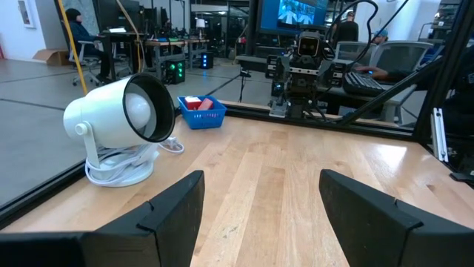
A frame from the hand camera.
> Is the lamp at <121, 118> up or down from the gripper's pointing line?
down
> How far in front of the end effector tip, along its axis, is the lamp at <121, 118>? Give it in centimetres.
21.9cm
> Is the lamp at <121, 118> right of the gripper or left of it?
left
